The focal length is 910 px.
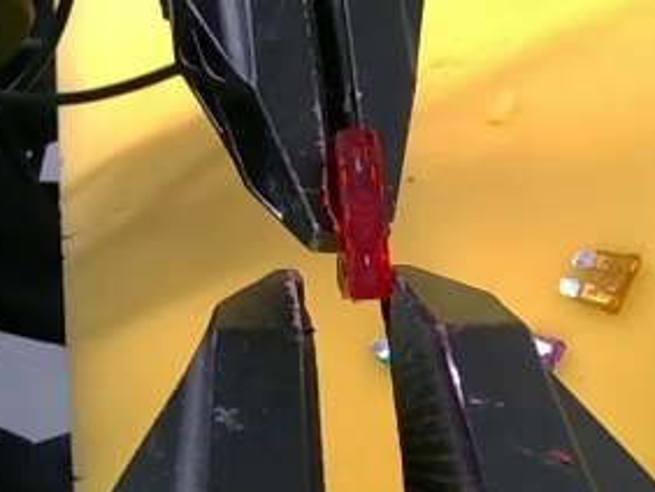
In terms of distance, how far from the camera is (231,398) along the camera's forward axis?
7.0cm

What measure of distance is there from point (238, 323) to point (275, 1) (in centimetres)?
5.3

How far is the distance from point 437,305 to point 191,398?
0.98 inches

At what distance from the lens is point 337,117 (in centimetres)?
11.5

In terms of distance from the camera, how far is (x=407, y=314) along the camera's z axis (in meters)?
0.087

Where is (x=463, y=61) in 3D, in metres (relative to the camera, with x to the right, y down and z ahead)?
(0.049, -0.067, 0.337)

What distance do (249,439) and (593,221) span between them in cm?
23.0

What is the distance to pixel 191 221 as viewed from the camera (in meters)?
0.356

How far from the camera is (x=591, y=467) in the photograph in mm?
68

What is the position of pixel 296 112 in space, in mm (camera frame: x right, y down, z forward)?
(-4, -16, 110)

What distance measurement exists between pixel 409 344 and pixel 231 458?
2.6 centimetres

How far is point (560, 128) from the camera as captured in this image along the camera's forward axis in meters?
0.303

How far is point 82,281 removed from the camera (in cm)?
36.7

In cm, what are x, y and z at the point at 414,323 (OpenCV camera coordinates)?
(0.8, 0.7, 8.3)

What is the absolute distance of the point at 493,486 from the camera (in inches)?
2.53

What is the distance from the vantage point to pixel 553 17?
0.330m
